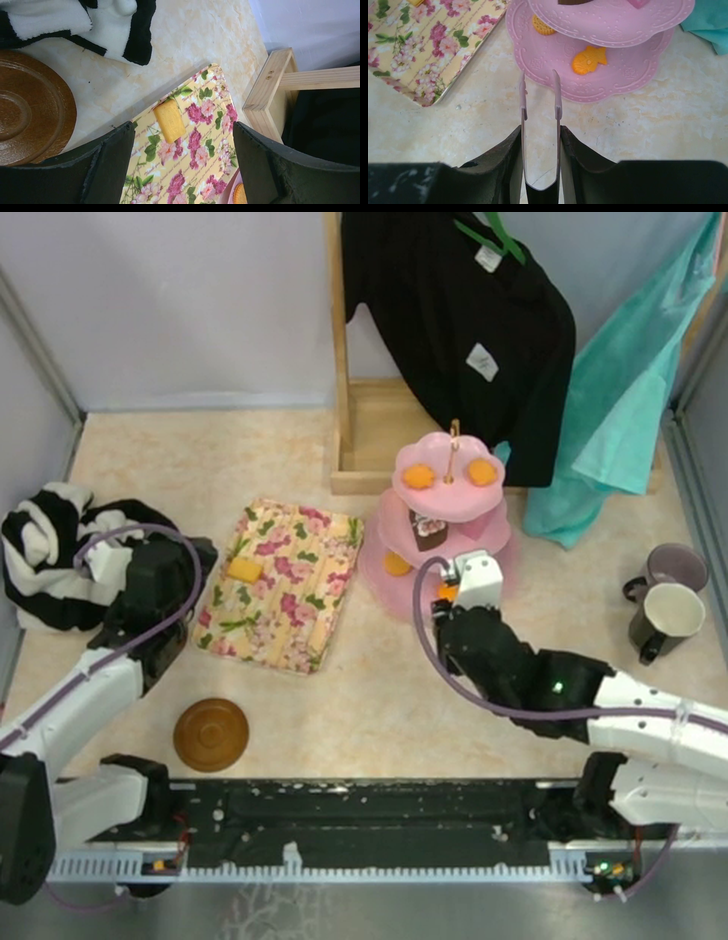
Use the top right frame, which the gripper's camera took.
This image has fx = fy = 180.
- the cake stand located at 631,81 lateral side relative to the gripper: Right.
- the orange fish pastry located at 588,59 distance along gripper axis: 153 millimeters.
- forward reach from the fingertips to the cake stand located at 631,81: 125 millimeters.
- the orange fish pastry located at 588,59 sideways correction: 67 millimeters right.
